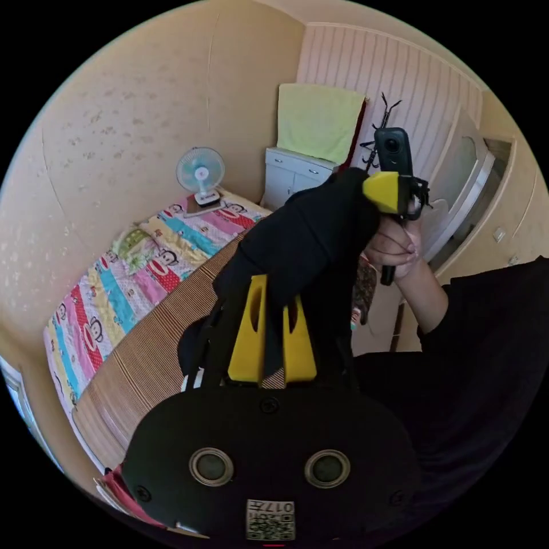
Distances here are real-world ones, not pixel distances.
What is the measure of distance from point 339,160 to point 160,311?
2.202 meters

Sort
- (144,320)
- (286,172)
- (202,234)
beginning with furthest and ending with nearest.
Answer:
(286,172)
(202,234)
(144,320)

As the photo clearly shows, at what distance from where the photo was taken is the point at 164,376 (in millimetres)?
579

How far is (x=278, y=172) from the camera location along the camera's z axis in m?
1.897

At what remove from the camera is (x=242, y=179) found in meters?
1.771

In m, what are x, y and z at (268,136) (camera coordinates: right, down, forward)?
(-0.124, -1.871, 1.588)

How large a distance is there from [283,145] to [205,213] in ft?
4.837

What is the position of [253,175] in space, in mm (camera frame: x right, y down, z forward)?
(-328, -1401, 1880)

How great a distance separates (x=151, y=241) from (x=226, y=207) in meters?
0.676

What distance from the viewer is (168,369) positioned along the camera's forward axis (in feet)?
1.983

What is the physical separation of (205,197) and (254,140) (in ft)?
3.322

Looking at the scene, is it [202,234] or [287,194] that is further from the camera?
[287,194]

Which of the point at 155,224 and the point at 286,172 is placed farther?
the point at 286,172

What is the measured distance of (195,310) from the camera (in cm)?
78.6

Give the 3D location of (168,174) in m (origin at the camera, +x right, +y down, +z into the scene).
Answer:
(-0.959, -0.923, 1.027)

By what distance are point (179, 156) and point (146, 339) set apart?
144.6cm

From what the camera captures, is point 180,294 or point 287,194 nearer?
point 180,294

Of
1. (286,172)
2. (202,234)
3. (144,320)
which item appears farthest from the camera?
(286,172)

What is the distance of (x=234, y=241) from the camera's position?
1.063m

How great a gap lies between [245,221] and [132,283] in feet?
3.076

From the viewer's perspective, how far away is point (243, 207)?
1280 mm

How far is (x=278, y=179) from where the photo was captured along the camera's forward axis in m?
1.979

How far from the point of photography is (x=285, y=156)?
1.662 meters
